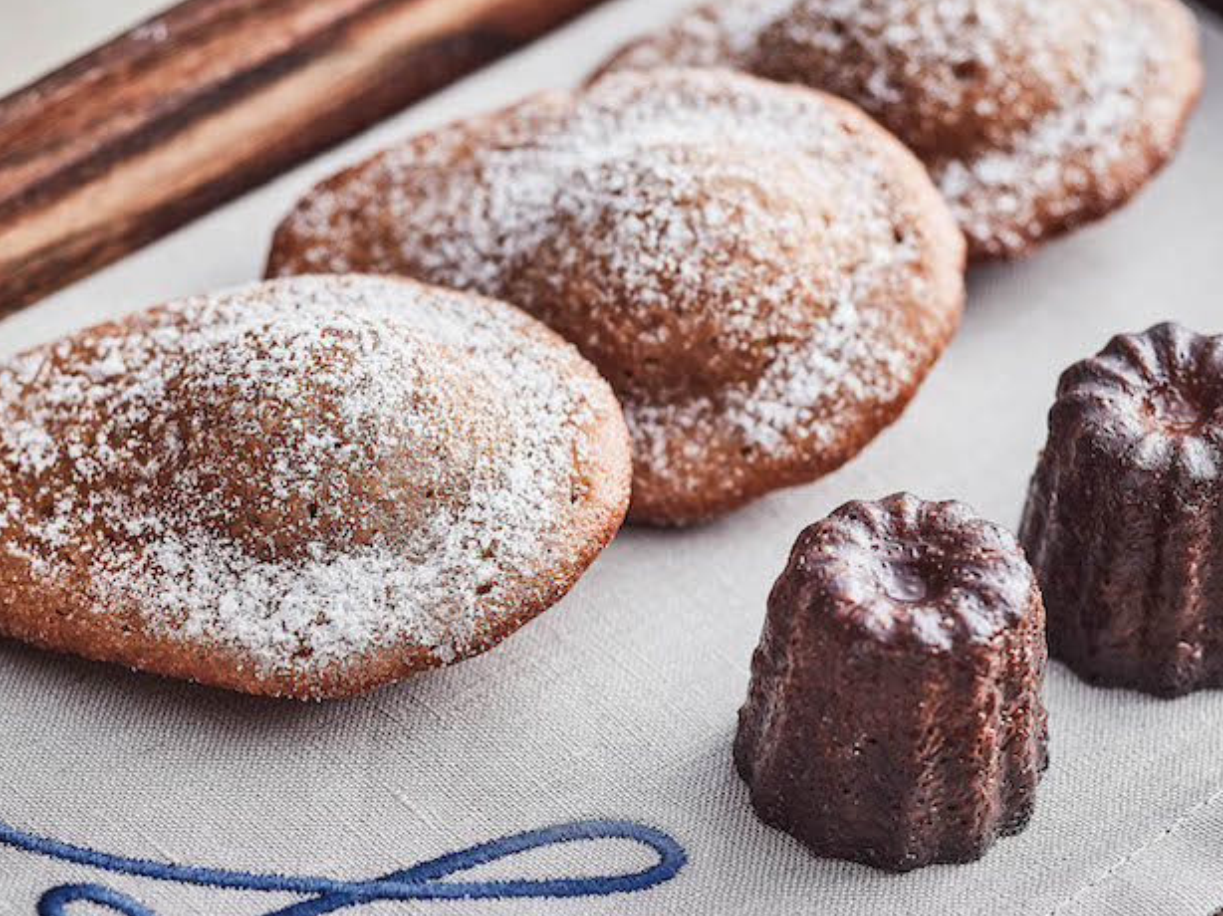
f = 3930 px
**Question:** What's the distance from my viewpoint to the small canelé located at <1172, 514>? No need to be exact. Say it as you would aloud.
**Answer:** forty-one centimetres

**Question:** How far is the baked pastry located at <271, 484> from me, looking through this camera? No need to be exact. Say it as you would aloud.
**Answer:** forty-one centimetres

